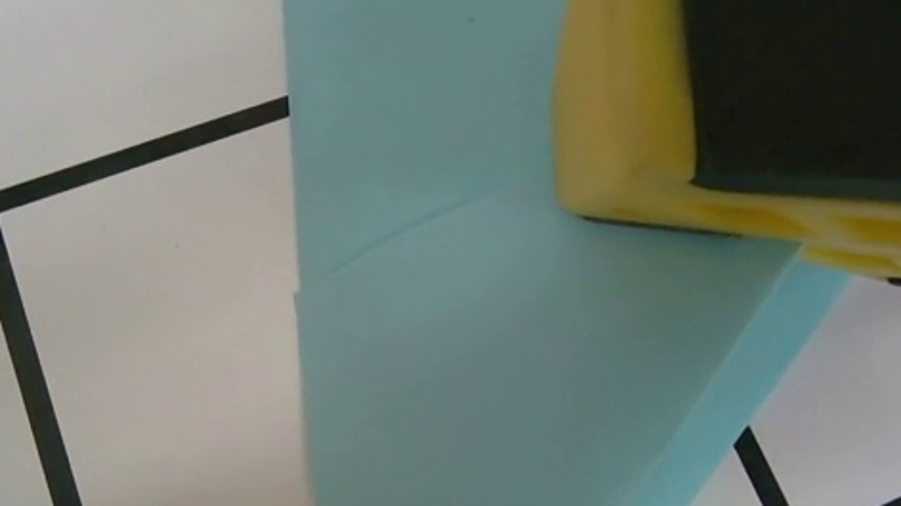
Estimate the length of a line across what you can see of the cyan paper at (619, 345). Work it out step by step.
Real size ≈ 8.2 cm
Opposite edges: (299, 362), (810, 335)
Size in pixels = √((810 − 299)² + (362 − 335)²) = 512 px
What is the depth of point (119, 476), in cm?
11.3
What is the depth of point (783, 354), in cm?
12.0
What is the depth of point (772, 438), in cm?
11.9
